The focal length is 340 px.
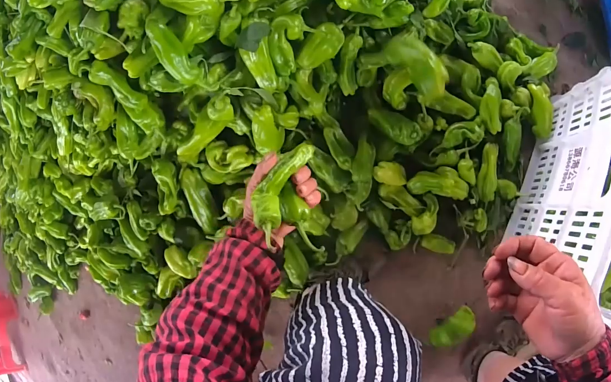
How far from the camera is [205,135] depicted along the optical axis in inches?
22.38

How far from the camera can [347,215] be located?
0.64m

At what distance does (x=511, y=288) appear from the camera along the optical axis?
0.878ft

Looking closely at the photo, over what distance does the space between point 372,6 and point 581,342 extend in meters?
0.52

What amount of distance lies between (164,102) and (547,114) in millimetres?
764

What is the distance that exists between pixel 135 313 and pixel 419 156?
2.648ft

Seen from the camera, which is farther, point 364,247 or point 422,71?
point 364,247

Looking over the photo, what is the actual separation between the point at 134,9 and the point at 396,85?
1.531 ft

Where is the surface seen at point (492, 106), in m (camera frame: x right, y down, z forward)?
(0.332, -0.153, 0.532)

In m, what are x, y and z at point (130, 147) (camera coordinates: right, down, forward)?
(-0.327, -0.078, 0.571)

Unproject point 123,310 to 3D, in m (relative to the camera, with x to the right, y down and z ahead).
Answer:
(-0.517, 0.327, 0.812)

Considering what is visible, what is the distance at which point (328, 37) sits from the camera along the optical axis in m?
0.51

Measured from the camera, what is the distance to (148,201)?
682 mm

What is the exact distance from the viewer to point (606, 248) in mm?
270

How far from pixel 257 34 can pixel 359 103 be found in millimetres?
286

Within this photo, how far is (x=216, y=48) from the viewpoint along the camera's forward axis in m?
0.49

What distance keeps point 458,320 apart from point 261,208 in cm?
47.1

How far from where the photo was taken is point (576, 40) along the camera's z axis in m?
0.56

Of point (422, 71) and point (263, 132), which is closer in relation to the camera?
point (422, 71)

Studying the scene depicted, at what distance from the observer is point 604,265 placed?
0.875 ft
